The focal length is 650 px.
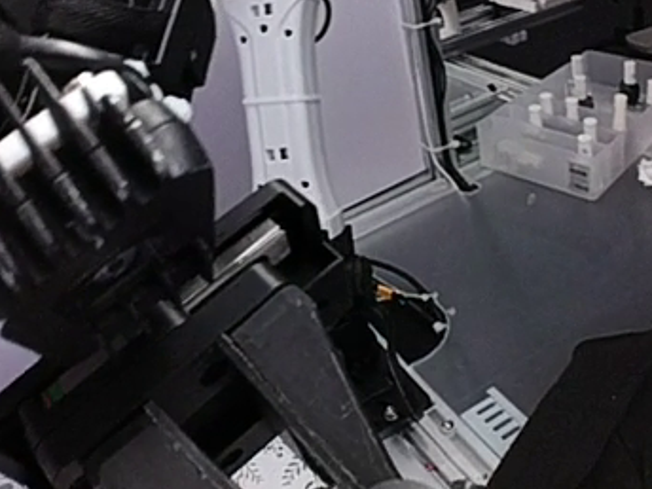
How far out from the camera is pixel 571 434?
1.270 ft

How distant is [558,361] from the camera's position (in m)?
0.52

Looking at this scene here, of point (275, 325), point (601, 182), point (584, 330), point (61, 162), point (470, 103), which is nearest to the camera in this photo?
point (61, 162)

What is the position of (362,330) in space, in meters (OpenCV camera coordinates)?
(0.031, 0.073, 0.546)

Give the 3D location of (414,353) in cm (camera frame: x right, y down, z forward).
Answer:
(7.7, 9.7, 56.4)

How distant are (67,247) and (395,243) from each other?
2.105ft

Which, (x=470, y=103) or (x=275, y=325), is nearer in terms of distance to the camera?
(x=275, y=325)

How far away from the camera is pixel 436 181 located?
0.78m

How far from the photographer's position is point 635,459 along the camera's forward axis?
14.92 inches

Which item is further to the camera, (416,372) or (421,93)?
(421,93)

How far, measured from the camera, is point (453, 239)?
68.4 cm

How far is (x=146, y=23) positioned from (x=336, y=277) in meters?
0.11

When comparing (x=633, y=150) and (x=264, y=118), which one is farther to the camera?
(x=633, y=150)

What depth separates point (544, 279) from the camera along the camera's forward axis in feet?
1.96

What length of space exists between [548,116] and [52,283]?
0.75 m

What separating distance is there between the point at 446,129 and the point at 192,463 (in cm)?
68.1

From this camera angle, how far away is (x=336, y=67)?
0.68 meters

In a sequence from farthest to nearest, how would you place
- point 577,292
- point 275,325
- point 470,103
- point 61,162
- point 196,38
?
point 470,103, point 577,292, point 196,38, point 275,325, point 61,162

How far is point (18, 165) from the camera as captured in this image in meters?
0.07

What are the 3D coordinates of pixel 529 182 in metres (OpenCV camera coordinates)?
(0.240, -0.071, 0.733)

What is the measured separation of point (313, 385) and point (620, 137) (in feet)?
2.15

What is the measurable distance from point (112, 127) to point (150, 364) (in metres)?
0.07

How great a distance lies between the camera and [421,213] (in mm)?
735
